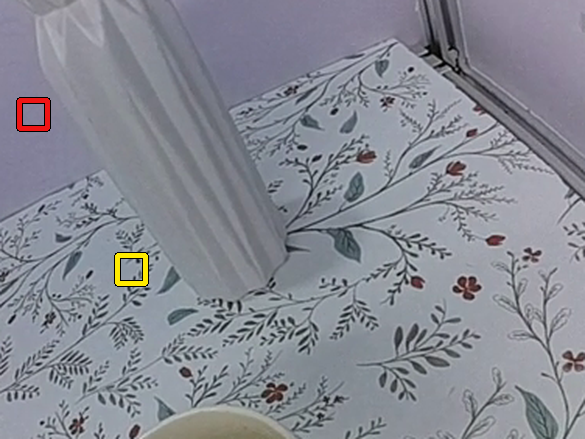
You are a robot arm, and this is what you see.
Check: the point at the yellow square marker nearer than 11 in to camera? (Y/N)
N
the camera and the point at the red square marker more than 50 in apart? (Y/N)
N
